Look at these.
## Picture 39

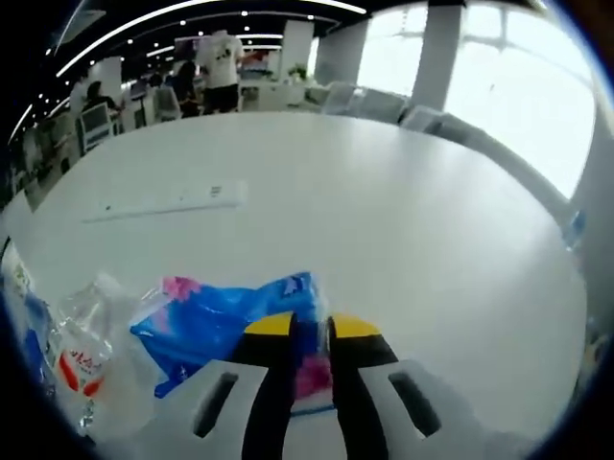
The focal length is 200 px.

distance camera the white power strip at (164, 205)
0.222 m.

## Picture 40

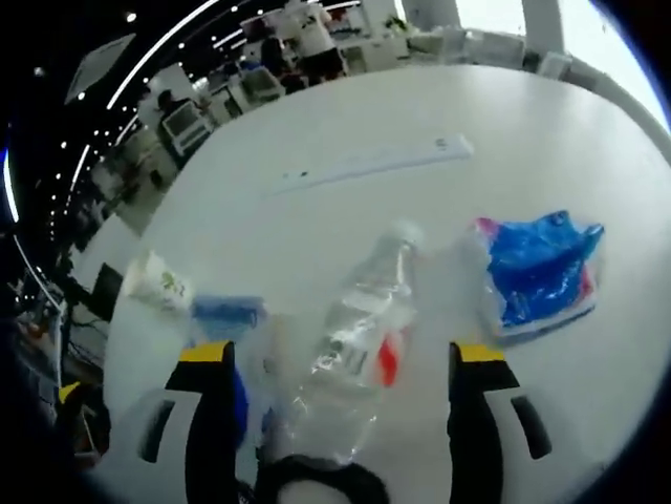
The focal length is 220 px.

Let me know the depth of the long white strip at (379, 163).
0.267 m.

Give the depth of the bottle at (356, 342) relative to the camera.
0.108 m.

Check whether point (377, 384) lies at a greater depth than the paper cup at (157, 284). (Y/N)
N.

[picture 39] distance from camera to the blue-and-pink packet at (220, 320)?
0.106 m.

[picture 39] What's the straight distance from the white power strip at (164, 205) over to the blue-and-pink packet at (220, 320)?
0.202 m.

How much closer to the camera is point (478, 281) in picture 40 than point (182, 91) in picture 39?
1.377 m.

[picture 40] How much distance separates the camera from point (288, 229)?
0.246 m.

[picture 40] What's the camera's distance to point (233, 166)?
0.412 m.

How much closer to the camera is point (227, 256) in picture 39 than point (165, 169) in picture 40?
2.972 m.

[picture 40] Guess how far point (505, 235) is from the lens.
0.133 m.

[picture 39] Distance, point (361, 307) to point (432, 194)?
0.286 m.

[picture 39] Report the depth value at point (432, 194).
0.333 m.

